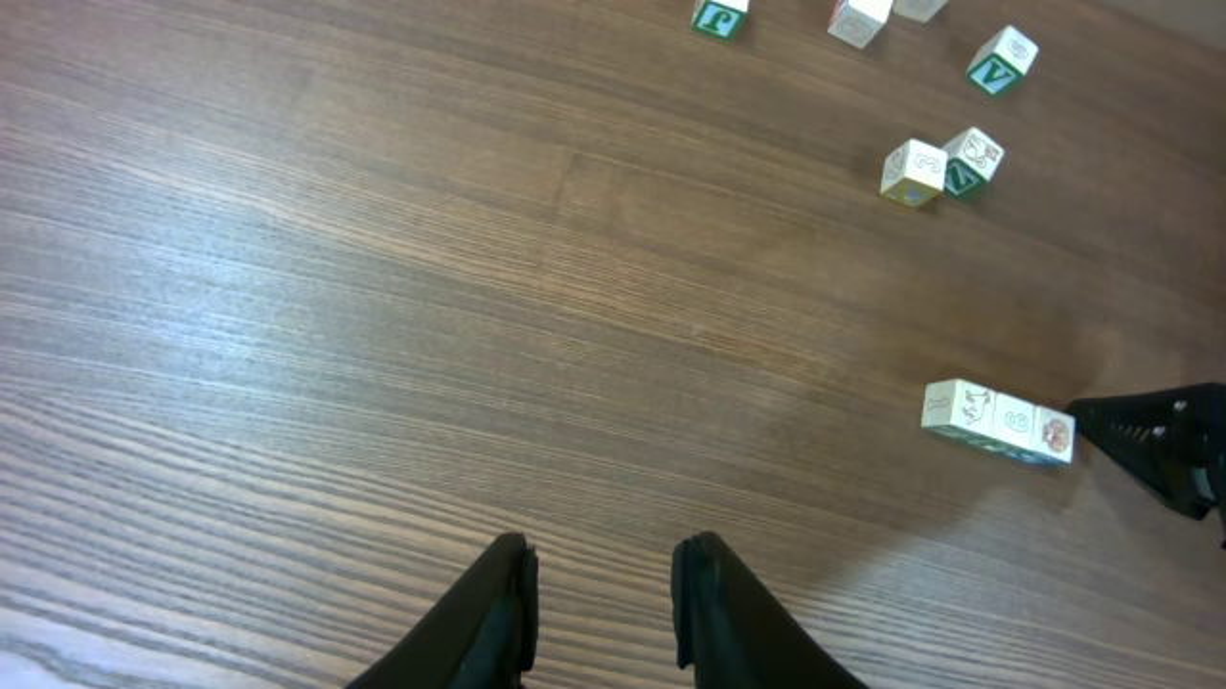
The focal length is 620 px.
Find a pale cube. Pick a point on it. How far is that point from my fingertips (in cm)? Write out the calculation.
Where the fingertips would meet: at (610, 566), depth ≈ 9.5 cm
Pale cube: at (977, 154), depth ≈ 42.4 cm
Forward = object depth − fingertip depth = 42.4 − 9.5 = 32.9 cm
Right of the fingertips ≈ 25.0 cm
Down from the fingertips ≈ -16.6 cm
Distance = √(forward² + right² + down²) = √(32.9² + 25.0² + (-16.6)²) = 44.5 cm
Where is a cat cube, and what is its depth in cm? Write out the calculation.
Pixel: (981, 418)
Opposite edges: (925, 398), (1071, 447)
Apparent span = √((1071 − 925)² + (447 − 398)²) = 154 px
Real span ≈ 9.4 cm
Depth = focal length × real span ÷ apparent span = 620 × 9.4 ÷ 154 = 37.8 cm
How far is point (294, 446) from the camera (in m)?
0.327
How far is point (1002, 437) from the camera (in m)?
0.382
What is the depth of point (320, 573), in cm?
31.7
